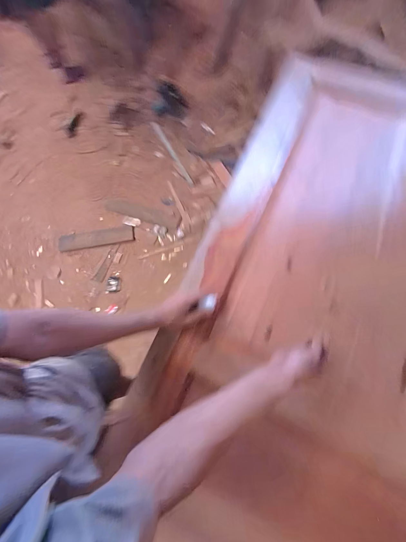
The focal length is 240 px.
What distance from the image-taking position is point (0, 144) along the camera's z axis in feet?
6.842

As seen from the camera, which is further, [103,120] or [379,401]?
[103,120]

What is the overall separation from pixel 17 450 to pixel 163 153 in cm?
202.2

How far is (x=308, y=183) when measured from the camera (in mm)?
658

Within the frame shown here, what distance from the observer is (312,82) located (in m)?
0.827

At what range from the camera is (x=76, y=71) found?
82.71 inches

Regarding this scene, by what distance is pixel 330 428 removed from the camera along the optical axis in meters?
0.476

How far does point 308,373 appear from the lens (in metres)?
0.408

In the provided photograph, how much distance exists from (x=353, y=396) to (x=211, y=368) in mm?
294

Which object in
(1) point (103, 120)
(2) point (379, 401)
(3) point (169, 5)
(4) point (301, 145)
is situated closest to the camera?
(2) point (379, 401)

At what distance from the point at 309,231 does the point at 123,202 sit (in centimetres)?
149.6

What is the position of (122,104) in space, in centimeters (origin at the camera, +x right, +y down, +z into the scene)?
(-69.5, -143.5, 203.5)

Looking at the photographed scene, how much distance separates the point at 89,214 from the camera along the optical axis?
1804mm

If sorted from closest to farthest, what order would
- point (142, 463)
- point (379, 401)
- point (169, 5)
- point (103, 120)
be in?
point (142, 463), point (379, 401), point (169, 5), point (103, 120)

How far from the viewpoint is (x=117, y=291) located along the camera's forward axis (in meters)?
1.541

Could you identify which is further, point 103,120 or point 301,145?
point 103,120

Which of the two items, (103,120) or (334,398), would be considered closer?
(334,398)

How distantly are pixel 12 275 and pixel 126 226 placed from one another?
858 mm

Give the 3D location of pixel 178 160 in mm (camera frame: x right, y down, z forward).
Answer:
(-190, -873, 1870)

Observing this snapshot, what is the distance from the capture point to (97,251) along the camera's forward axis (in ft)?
5.436

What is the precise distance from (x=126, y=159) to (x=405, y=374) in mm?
2109

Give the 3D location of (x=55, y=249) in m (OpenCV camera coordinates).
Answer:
(-1.065, -0.157, 1.712)

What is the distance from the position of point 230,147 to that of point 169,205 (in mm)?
614
